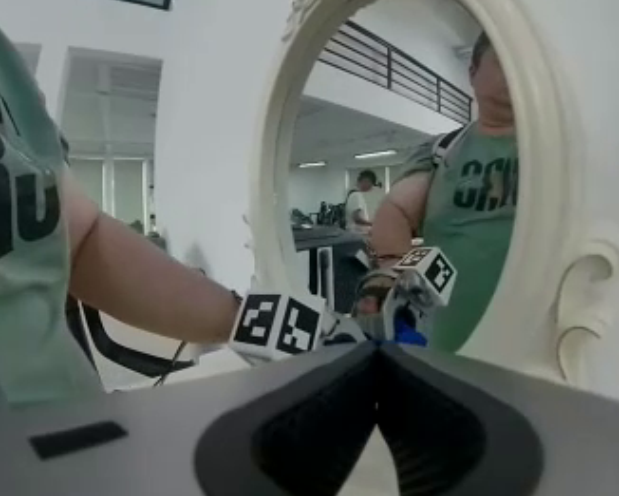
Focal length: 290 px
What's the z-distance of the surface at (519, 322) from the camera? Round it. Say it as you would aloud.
nineteen centimetres
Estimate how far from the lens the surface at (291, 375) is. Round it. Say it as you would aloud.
nine centimetres
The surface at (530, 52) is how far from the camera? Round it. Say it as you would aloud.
fourteen centimetres
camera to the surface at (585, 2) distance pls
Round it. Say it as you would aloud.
ten centimetres
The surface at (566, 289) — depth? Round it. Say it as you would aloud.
fifteen centimetres
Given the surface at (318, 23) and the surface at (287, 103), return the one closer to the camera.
the surface at (318, 23)
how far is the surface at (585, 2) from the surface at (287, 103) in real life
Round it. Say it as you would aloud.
forty-seven centimetres
